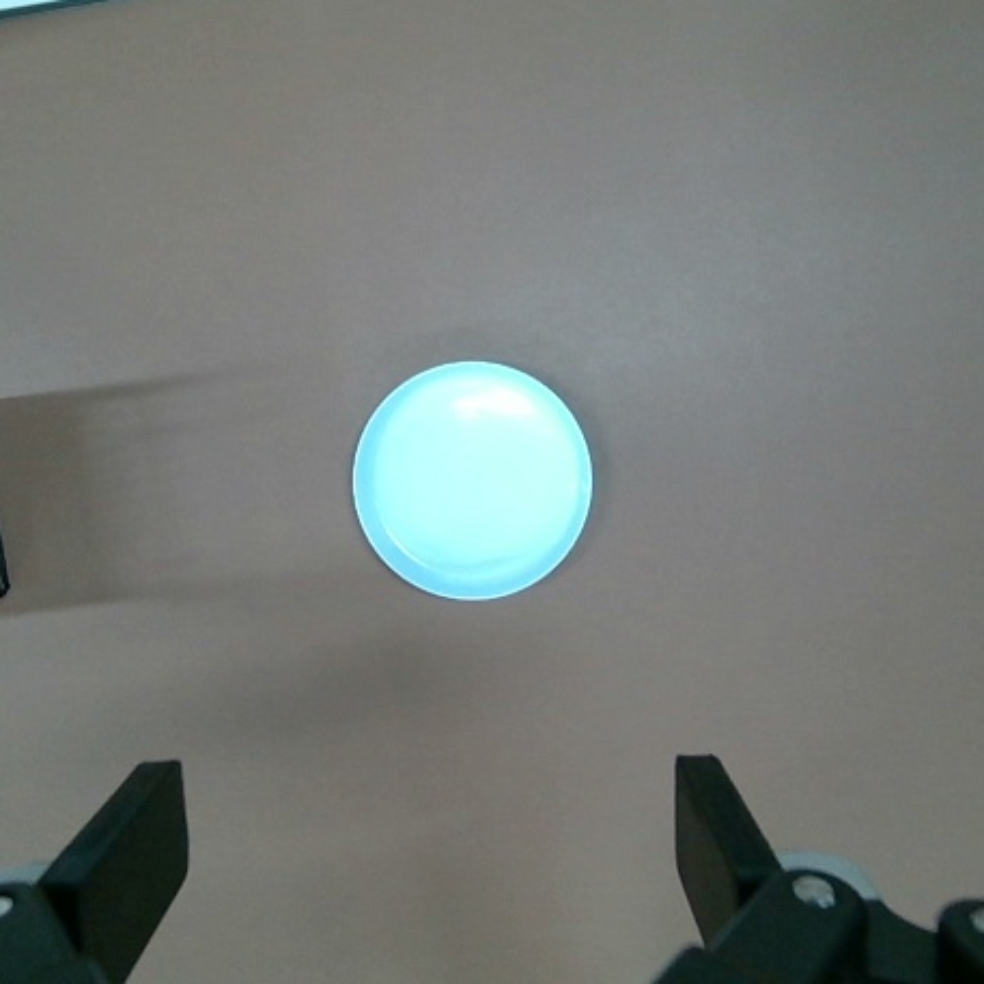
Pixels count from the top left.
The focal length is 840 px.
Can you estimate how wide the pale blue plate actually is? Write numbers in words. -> one hundred eighty-nine millimetres
